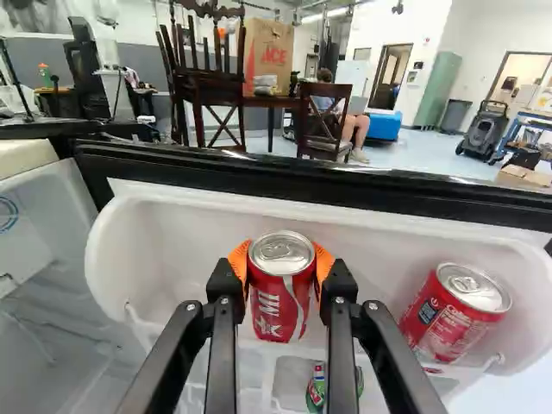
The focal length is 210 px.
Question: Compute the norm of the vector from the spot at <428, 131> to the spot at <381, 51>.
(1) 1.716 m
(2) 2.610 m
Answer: 2

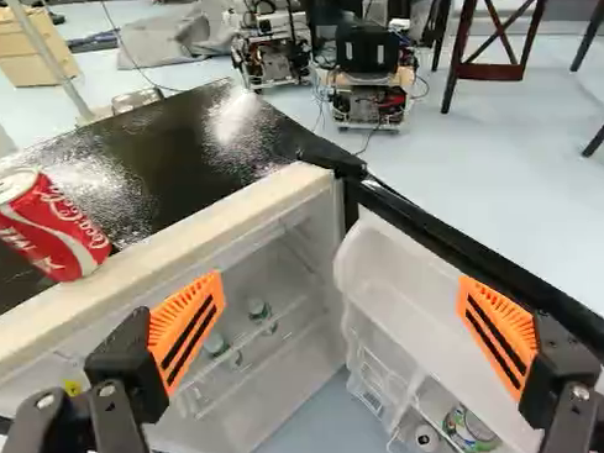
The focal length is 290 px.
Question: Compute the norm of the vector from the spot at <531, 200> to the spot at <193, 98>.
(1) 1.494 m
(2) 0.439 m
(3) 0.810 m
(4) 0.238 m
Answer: 1

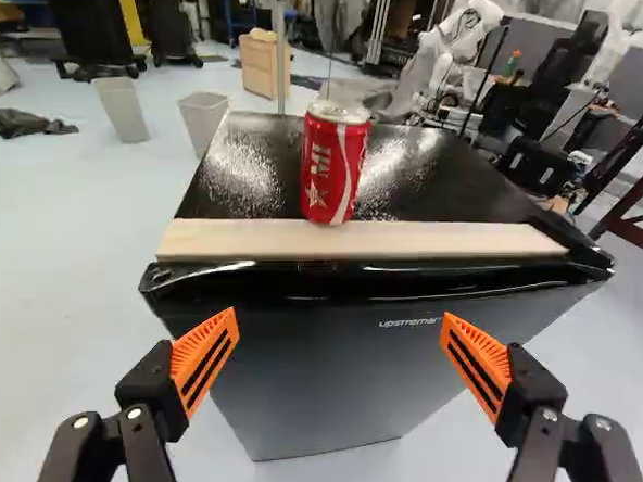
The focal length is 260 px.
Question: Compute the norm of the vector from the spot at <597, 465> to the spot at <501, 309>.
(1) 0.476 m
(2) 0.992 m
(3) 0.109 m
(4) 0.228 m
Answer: 4

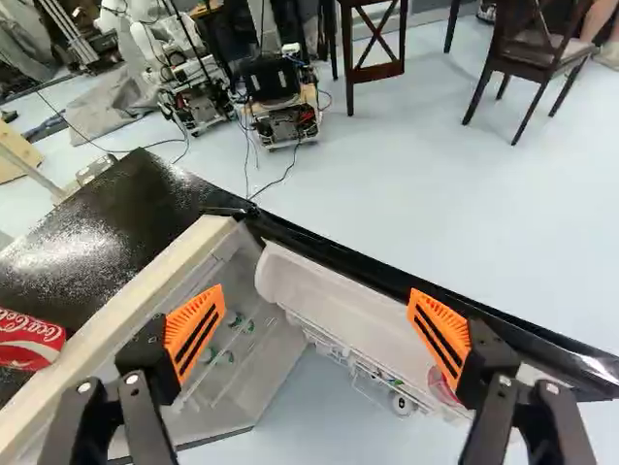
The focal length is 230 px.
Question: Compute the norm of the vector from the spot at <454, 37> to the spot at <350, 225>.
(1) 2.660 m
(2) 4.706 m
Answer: 1

